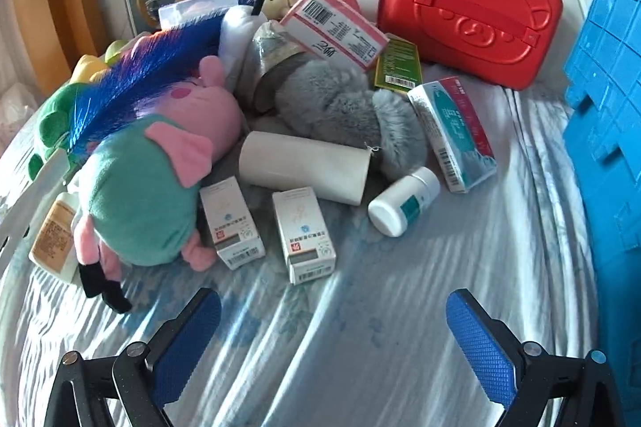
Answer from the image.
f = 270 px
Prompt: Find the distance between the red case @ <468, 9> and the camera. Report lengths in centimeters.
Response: 28.6 cm.

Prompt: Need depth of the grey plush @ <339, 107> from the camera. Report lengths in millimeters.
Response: 207 mm.

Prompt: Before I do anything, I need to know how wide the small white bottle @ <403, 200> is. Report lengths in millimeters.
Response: 32 mm.

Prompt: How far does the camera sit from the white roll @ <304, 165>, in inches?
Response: 7.9 in.

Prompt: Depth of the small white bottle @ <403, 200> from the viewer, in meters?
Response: 0.196 m.

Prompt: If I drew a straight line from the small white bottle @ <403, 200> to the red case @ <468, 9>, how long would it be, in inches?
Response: 13.2 in.

